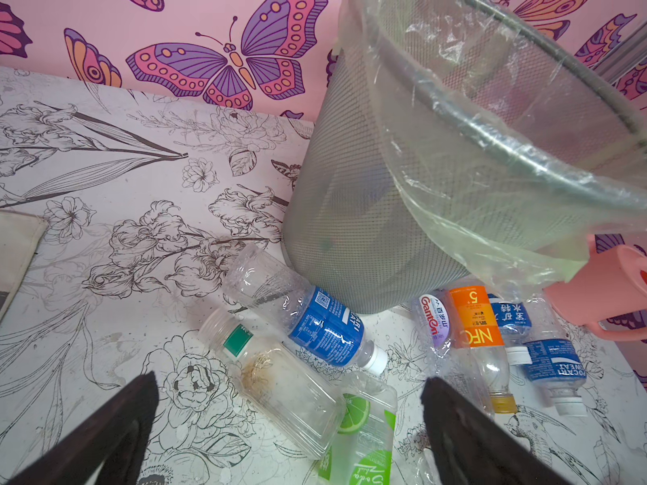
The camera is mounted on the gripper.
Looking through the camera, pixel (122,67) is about 41.7 cm away.
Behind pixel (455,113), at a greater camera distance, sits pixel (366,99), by 3.1 cm.
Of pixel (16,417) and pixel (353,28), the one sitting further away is pixel (16,417).
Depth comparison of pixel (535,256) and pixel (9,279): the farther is pixel (9,279).
